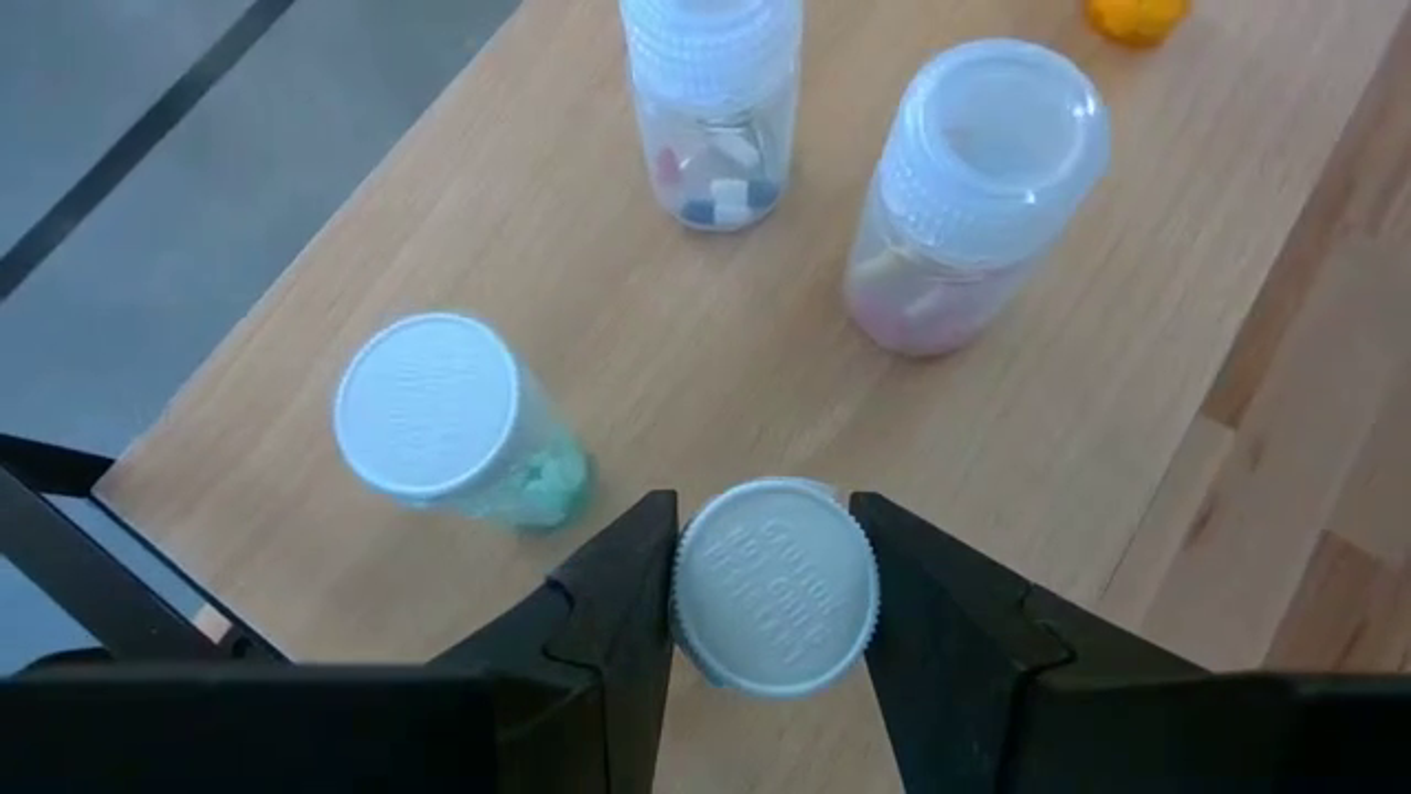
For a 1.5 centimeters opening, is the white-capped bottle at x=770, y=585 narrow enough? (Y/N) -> N
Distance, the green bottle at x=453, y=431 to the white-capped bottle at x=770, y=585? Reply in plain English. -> The green bottle at x=453, y=431 and the white-capped bottle at x=770, y=585 are 4.7 centimeters apart.
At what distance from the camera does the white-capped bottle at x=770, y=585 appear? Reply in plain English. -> The white-capped bottle at x=770, y=585 has a depth from the camera of 8.7 centimeters.
